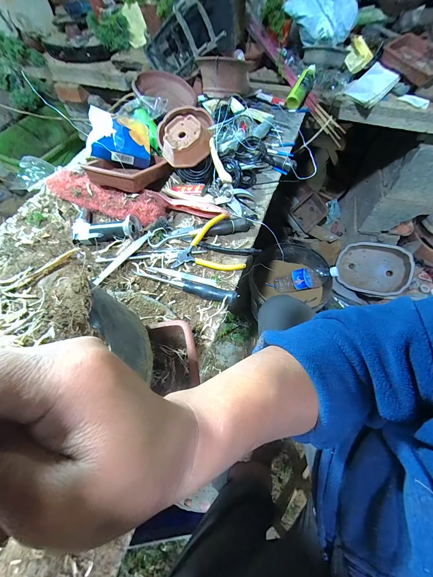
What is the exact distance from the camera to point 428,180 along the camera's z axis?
2.520 feet

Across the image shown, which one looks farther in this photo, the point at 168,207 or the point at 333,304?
the point at 333,304

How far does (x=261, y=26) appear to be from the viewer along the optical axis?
697mm

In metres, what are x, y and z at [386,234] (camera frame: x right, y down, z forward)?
(0.706, -0.224, 0.991)

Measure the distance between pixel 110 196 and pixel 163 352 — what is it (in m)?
0.33

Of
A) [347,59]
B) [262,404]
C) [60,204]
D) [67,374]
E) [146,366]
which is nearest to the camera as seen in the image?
[67,374]

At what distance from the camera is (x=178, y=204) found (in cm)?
45.2

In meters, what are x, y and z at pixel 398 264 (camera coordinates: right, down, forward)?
(0.703, -0.092, 0.922)

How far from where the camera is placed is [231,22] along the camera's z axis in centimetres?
60.5

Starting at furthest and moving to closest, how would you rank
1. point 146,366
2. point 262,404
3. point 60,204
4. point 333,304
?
point 333,304 > point 60,204 > point 146,366 > point 262,404

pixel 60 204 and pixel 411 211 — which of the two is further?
pixel 411 211

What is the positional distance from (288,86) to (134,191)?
22.46 inches

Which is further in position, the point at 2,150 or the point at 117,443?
the point at 2,150

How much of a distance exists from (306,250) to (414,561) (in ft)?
2.55

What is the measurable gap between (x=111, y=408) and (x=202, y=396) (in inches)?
3.17

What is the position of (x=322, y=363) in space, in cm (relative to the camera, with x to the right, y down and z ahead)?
(9.3, 6.5, 20.8)

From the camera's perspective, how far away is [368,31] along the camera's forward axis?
666 millimetres

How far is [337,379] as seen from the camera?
0.21 m

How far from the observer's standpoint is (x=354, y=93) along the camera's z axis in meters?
0.65

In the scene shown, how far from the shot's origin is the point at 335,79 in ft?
1.89

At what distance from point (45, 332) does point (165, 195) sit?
1.165 ft

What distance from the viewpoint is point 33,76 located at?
3.029 feet

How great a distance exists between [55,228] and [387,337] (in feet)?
1.80
